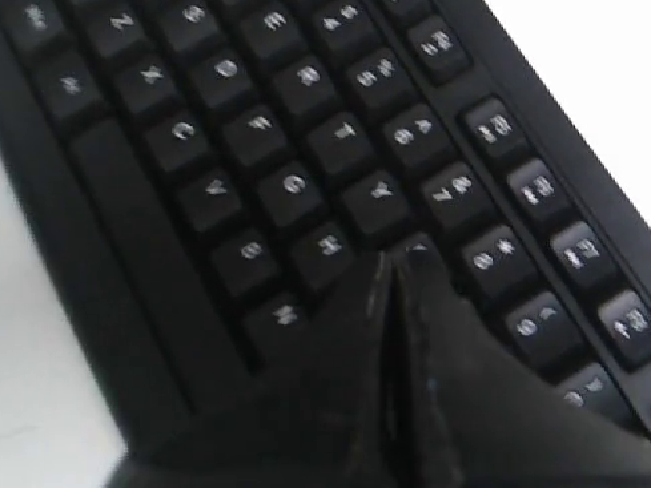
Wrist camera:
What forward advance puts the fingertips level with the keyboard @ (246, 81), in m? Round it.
approximately 0.08 meters
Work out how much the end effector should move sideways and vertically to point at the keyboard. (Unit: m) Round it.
0.04 meters left, 0.03 meters up
